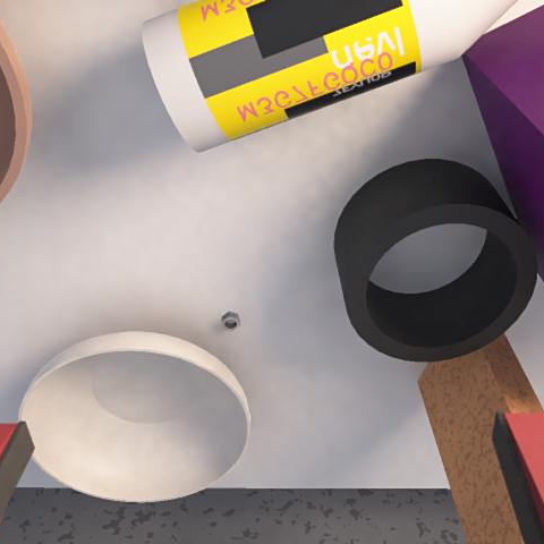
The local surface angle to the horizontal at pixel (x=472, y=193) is 90°.
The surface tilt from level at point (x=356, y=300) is 0°.
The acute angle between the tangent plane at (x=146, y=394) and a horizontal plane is 0°.
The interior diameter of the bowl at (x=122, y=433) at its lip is 4.9 in.
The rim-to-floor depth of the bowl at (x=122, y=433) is 1.4 in.
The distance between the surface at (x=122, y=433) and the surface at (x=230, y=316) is 4.6 in.
